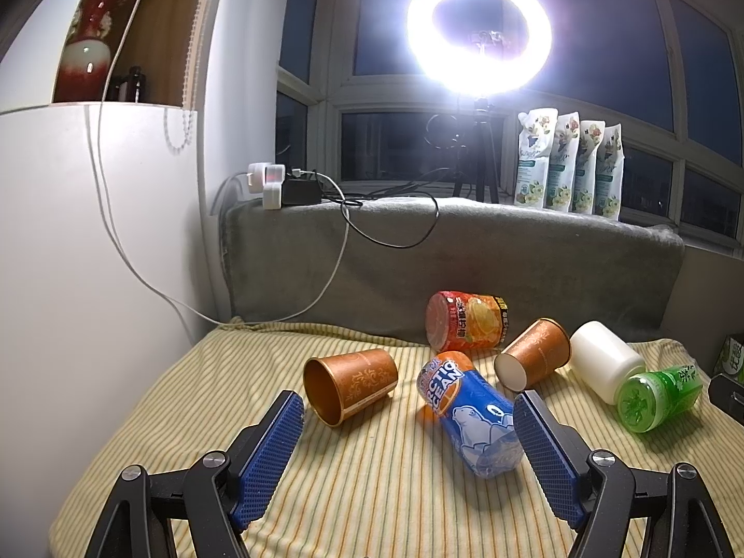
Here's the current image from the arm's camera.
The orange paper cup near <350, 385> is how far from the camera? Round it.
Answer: Looks like 29 cm.
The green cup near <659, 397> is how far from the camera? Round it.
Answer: Looks like 25 cm.
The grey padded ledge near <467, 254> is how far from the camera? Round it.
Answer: Looks like 47 cm.
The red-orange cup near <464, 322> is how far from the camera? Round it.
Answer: Looks like 41 cm.
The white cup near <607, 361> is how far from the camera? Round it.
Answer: Looks like 32 cm.
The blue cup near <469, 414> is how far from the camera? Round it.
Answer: Looks like 25 cm.
